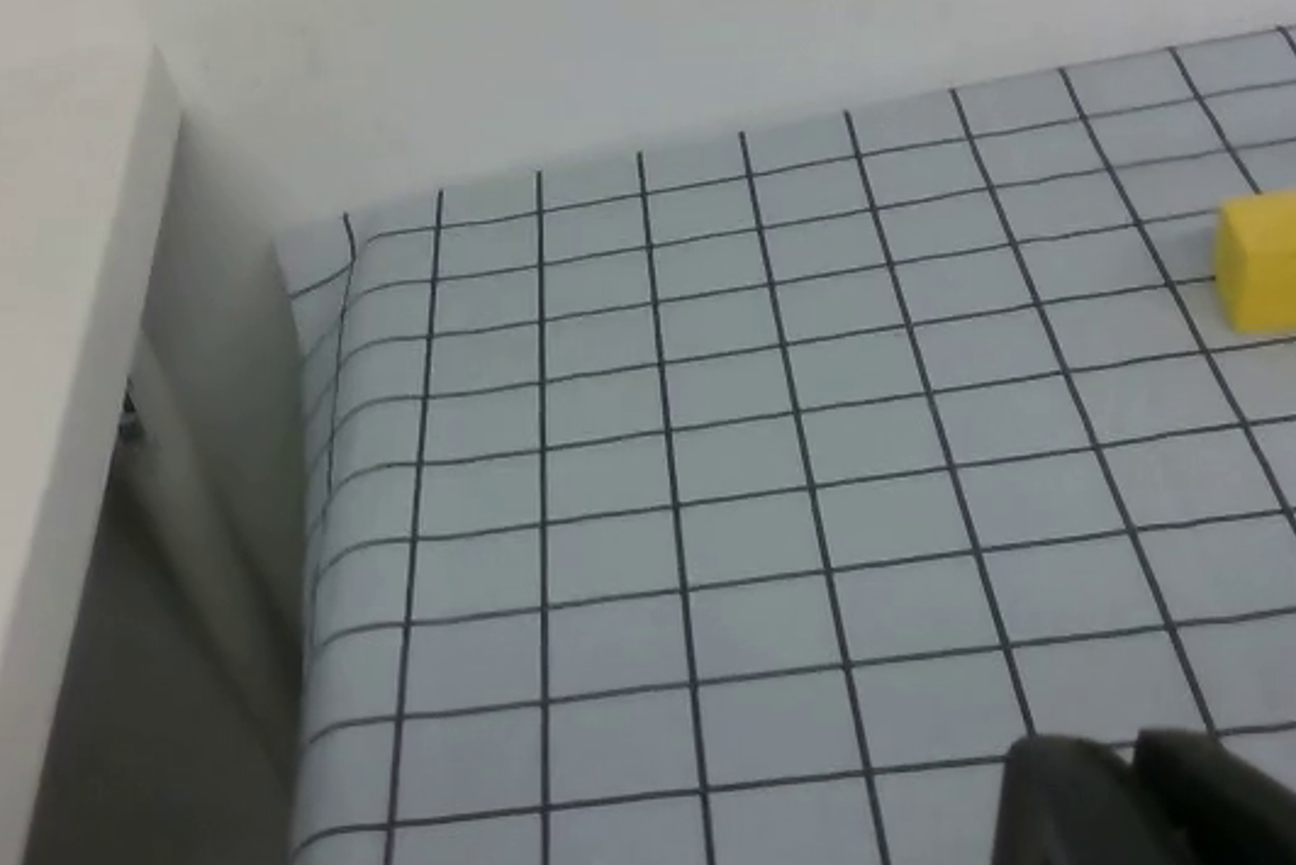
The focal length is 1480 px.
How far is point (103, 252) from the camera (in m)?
0.564
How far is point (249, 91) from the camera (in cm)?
69.9
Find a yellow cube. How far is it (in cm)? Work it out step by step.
Position in the image: (1275, 264)
Opposite edges: (1266, 193), (1266, 335)
Apparent span = 335 - 193 = 142 px
Physical span: about 5.2 cm
Depth = focal length * physical span / apparent span = 1480 * 5.2 / 142 = 54.2 cm
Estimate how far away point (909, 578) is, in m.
0.501
